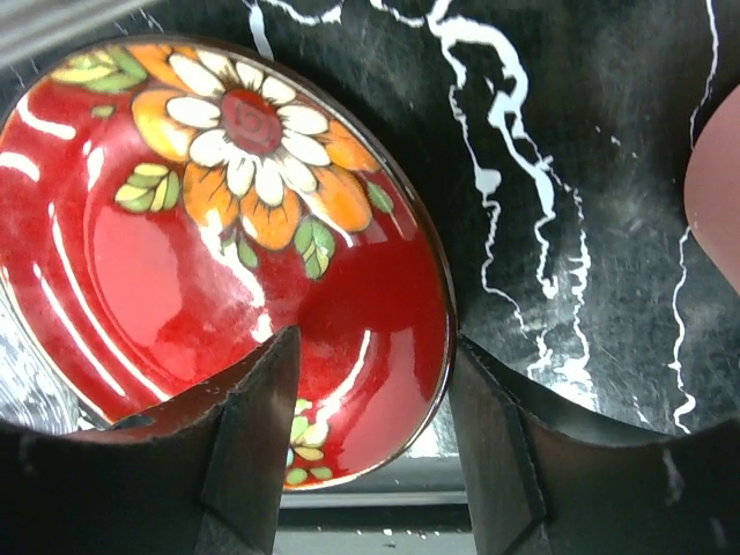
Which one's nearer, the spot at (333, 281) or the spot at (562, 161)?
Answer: spot at (562, 161)
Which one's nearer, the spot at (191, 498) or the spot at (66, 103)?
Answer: spot at (191, 498)
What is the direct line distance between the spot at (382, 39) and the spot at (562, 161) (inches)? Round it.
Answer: 2
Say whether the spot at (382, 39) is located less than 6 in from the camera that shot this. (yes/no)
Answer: yes
